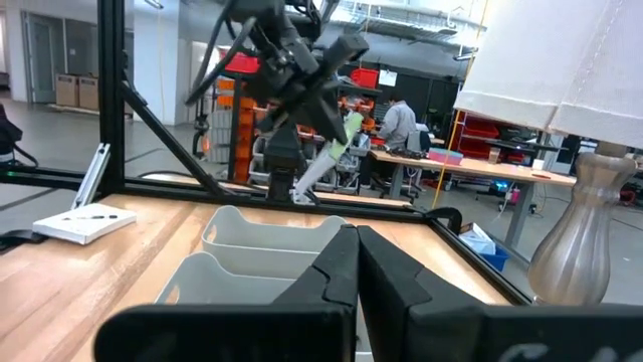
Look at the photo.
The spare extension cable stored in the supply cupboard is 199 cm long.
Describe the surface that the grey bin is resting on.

The bin is resting on a light wooden tabletop.

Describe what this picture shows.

A dark gripper points toward a grey bin on a wooden table, with a black robot arm, a lamp and a cluttered workshop beyond.

which of pixel (532, 138) and pixel (326, 317) does the camera see from farther away

pixel (532, 138)

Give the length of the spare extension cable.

The spare extension cable is 199 cm long.

Which is farther out, pixel (559, 264) or pixel (483, 244)?

pixel (483, 244)

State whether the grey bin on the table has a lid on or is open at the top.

Open at the top

Verify: pixel (374, 19) has smaller depth from the camera than the point located at (399, 119). Yes or no?

no

